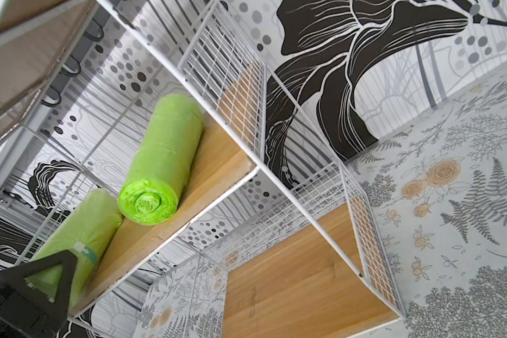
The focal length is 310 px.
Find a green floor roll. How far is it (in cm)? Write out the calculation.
Pixel: (150, 194)
Opposite edges: (138, 150), (189, 170)
Apparent size = √((189 − 138)² + (170 − 150)²) = 55 px
True size ≈ 4.5 cm
Distance = focal length × true size ÷ apparent size = 310 × 4.5 ÷ 55 = 25.4 cm
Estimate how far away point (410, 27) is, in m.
0.44
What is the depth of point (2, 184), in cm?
65.5
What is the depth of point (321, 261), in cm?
45.1
